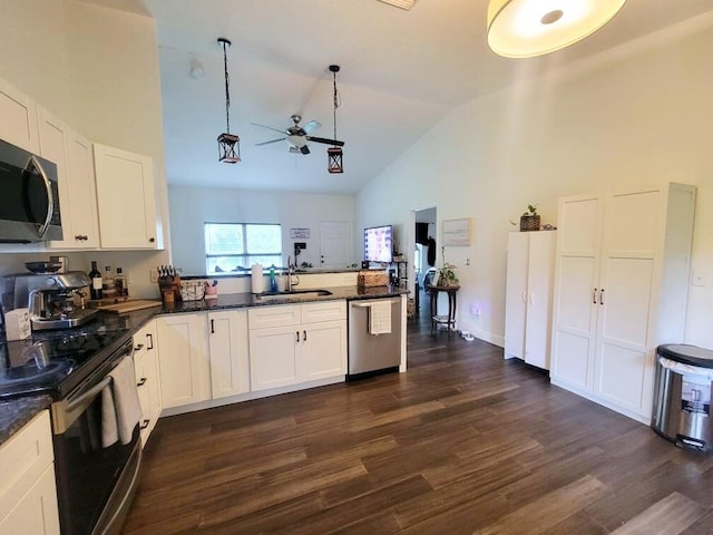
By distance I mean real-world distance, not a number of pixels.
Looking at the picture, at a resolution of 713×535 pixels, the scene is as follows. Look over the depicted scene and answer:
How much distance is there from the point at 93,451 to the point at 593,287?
368 centimetres

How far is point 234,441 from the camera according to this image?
2.35 meters

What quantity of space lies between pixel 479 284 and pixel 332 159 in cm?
286

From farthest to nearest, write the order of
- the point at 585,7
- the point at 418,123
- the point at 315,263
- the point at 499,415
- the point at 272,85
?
the point at 315,263
the point at 418,123
the point at 272,85
the point at 499,415
the point at 585,7

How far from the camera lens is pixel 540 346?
3.45 meters

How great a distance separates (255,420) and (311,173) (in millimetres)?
5474

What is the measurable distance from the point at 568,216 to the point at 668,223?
2.40ft

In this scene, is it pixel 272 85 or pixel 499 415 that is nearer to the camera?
pixel 499 415

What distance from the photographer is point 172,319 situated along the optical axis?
8.38 feet

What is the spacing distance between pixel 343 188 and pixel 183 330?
20.4ft

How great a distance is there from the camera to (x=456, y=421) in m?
2.57

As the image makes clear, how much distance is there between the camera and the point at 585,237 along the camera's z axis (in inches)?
114

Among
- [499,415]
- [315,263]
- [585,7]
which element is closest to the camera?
[585,7]

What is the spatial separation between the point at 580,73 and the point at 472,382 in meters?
3.46

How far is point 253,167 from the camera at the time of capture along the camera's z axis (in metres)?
6.40

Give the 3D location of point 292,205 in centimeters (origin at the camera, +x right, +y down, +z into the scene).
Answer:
(-166, -161, 816)

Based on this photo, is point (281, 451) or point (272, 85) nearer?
point (281, 451)

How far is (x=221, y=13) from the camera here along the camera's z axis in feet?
8.90

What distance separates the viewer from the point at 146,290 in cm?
291

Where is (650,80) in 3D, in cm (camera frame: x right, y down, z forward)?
(261, -166, 279)

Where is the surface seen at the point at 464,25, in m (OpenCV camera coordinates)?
(0.95, -2.13, 2.76)

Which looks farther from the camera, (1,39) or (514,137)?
(514,137)

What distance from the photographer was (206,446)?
7.53 ft
